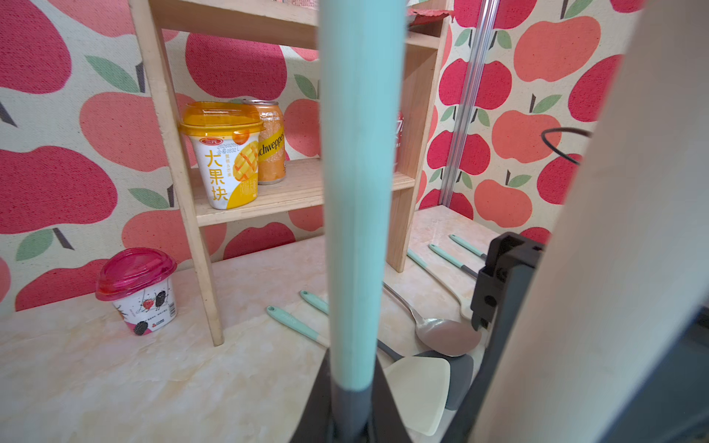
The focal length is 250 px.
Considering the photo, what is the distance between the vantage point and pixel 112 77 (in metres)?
0.404

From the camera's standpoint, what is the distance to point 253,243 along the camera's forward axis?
2.105ft

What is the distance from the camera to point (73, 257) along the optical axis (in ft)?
1.504

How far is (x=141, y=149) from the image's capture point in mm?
455

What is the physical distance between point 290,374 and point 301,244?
327mm

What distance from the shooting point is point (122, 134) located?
434 millimetres

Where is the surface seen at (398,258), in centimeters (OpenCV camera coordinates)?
(11.1, 8.8, 56.5)

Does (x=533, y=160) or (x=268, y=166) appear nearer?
(x=268, y=166)

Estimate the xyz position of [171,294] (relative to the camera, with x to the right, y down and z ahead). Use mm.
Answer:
(-295, 120, 410)

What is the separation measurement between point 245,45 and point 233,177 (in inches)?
12.96

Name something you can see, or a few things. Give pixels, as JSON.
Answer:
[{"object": "spatula", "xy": [363, 191]}]

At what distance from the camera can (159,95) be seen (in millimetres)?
243

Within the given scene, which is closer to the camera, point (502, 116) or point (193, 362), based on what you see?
point (193, 362)

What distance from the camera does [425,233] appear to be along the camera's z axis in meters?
0.743

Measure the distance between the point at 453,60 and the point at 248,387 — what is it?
91.8 cm

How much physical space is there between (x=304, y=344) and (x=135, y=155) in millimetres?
442

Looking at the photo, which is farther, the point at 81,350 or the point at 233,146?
the point at 81,350

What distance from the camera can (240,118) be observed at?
293mm
